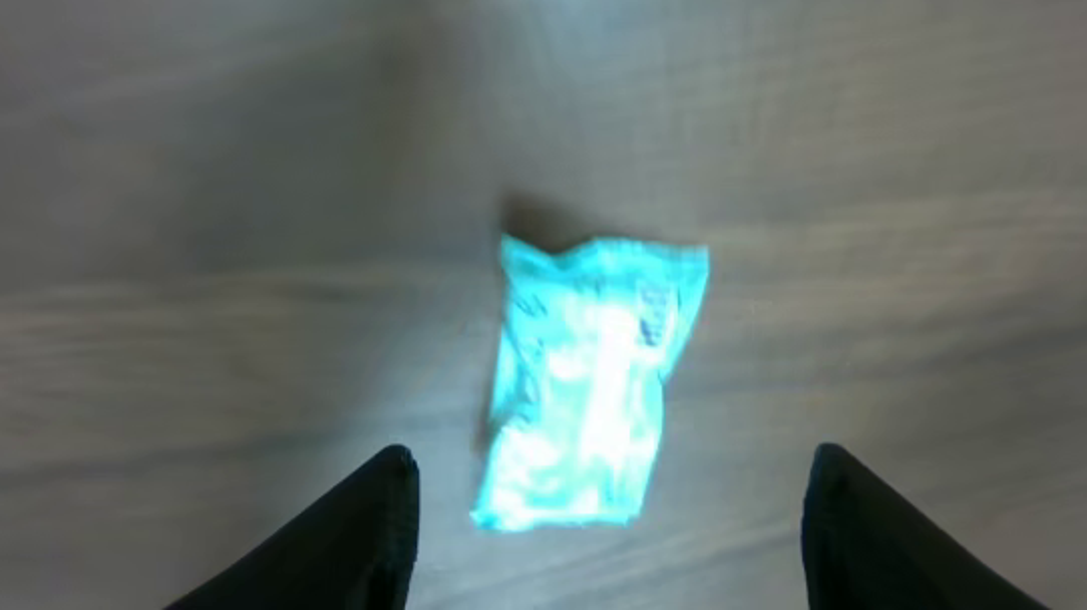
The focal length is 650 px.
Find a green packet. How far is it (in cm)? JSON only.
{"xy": [604, 299], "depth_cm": 24.8}
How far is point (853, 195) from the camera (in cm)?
27.1
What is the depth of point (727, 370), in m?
0.294
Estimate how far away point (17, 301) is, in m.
0.231
